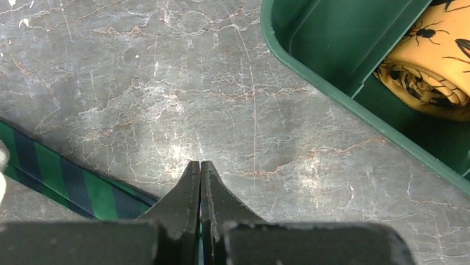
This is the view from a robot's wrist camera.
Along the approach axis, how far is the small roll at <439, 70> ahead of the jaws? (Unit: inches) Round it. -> 1
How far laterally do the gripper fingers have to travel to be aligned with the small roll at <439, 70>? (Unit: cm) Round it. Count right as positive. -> +11
